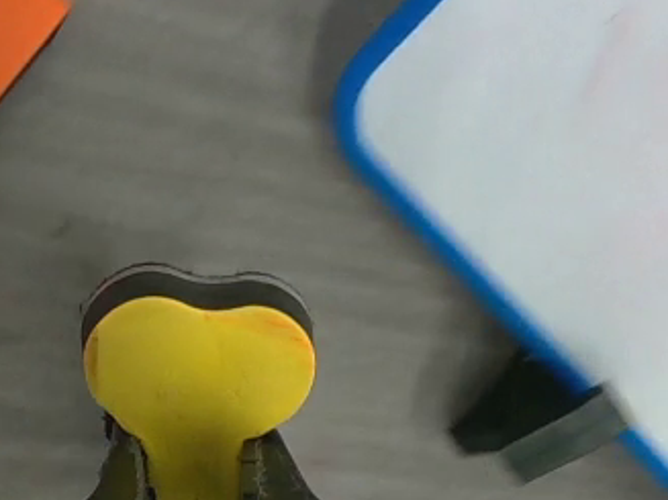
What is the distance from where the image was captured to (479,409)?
0.232 metres

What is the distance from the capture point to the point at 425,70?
190 mm

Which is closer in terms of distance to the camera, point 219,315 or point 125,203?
point 219,315

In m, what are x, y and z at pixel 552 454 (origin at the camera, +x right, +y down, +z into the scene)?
(0.057, 0.053, 0.213)

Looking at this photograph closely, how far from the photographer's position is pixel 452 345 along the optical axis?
0.229 meters

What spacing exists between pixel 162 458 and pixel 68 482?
0.226ft

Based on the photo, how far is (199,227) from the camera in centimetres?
19.6

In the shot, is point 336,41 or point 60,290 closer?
point 60,290

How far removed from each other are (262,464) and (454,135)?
105mm

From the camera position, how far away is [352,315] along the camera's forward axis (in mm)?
215

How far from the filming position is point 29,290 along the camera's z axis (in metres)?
0.176

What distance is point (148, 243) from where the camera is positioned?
190mm

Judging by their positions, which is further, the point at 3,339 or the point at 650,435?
the point at 650,435

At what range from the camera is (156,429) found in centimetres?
12.4

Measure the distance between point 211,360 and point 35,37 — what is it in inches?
3.22

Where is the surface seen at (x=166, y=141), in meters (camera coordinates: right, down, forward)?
(-0.040, -0.026, 0.193)

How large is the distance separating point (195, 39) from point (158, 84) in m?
0.015
